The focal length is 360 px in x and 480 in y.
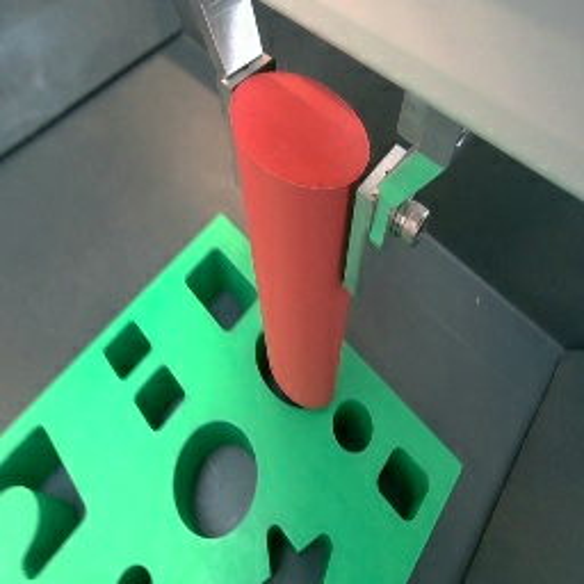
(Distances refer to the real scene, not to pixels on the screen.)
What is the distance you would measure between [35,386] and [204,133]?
10.29 inches

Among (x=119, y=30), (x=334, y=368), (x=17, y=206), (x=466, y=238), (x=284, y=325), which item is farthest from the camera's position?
(x=119, y=30)

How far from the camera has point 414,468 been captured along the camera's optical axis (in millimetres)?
232

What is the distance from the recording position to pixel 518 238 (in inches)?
11.60

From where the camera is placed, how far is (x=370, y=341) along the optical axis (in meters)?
0.31

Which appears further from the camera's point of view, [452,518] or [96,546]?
[452,518]

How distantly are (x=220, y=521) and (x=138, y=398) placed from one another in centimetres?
8.9

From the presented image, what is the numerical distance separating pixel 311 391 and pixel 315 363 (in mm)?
24

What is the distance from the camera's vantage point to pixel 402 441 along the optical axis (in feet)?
0.76

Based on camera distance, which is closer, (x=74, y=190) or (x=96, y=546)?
(x=96, y=546)

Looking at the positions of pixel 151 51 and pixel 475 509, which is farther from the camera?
pixel 151 51

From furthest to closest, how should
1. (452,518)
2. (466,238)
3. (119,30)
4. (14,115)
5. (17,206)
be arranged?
1. (119,30)
2. (14,115)
3. (17,206)
4. (466,238)
5. (452,518)

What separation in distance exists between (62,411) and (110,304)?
0.10 metres

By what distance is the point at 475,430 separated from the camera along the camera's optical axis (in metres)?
0.28

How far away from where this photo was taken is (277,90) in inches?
5.13

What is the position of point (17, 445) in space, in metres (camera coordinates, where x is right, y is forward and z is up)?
(-0.178, 0.233, -0.077)

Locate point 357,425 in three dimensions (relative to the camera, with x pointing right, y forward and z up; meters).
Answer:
(0.053, 0.264, -0.074)

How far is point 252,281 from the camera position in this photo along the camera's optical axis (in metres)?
0.28

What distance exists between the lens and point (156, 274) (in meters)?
0.34

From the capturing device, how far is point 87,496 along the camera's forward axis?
0.22m

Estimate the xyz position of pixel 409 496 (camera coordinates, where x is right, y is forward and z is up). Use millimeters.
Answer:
(87, 249, -108)

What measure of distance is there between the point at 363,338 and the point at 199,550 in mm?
181

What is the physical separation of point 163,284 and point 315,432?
14.6 cm
